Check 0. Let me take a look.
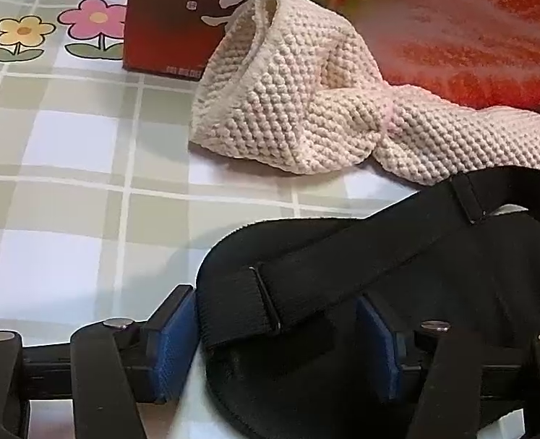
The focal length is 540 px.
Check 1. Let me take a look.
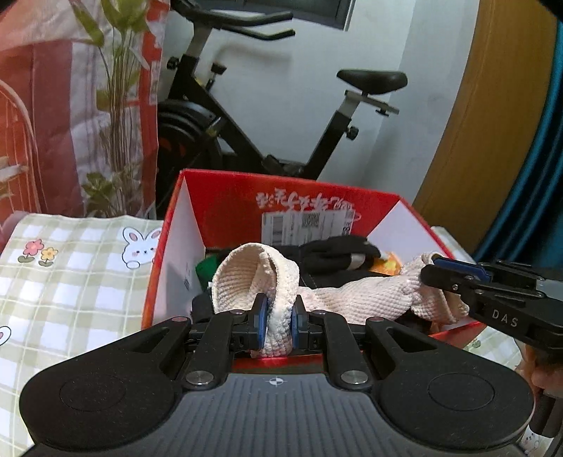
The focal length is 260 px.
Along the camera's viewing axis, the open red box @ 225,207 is 31.5 cm out.
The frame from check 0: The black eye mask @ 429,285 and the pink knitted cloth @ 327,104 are 8.1 cm apart.
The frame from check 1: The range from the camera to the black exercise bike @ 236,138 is 90.6 cm.
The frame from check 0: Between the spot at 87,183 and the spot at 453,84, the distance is 17.4 cm.
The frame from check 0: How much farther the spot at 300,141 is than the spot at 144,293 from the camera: 3.1 cm.
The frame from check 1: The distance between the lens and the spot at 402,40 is 81.5 cm.
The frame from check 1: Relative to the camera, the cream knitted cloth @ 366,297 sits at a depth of 18.3 cm.
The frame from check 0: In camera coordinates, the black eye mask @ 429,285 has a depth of 19.0 cm.
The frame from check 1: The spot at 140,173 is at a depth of 74.7 cm.
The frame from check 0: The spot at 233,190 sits 20.7 cm from the camera.
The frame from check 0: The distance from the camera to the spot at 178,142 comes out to 21.5 cm.
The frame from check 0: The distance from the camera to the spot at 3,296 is 15.5 cm.
